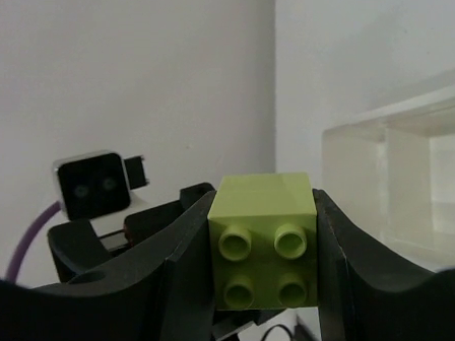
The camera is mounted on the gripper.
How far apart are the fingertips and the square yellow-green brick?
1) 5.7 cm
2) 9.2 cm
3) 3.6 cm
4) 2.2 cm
3)
